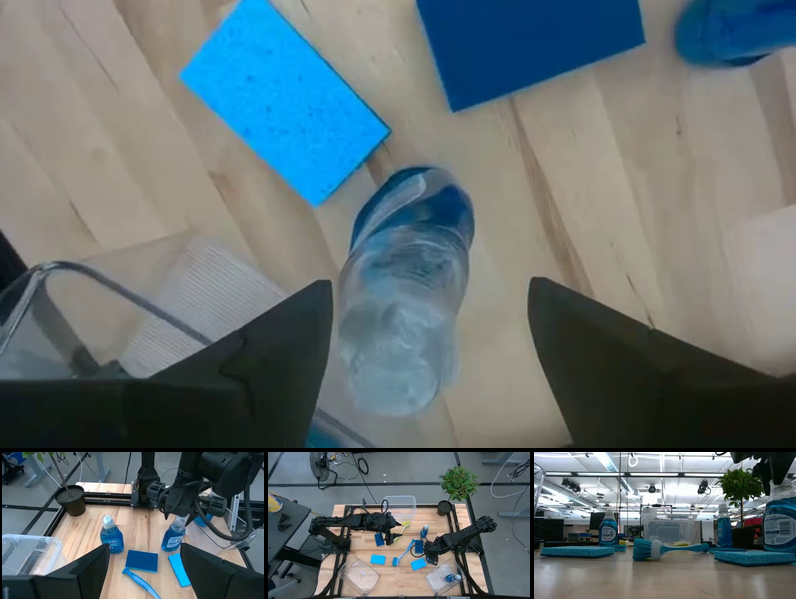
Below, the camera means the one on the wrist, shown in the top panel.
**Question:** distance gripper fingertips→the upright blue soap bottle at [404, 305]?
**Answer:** 0.012 metres

